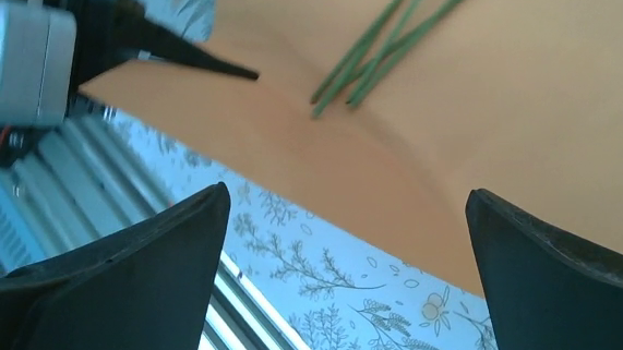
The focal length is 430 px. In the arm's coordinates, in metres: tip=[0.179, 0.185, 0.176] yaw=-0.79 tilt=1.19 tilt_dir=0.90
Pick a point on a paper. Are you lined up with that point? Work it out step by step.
Paper: at (549, 98)
Where the gripper would land if lowered straight down: (413, 237)
Gap right in the image ≈ 0.099 m
Gap up in the image ≈ 0.093 m
Image right, in the arm's axes = (cos(yaw), sin(yaw)) = (cos(-0.79), sin(-0.79)) = (0.704, -0.710)
Image up, in the arm's axes = (-sin(yaw), cos(yaw)) = (0.710, 0.704)
Move = gap right × image right + gap up × image up = 0.099 × (0.704, -0.710) + 0.093 × (0.710, 0.704) = (0.136, -0.005) m
New position = tip + move = (0.179, 0.185) + (0.136, -0.005) = (0.315, 0.180) m
Length of the move = √(0.136² + (-0.005)²) = 0.136 m
Lined up (within 0.02 m)? 0.136 ≥ 0.02, so no
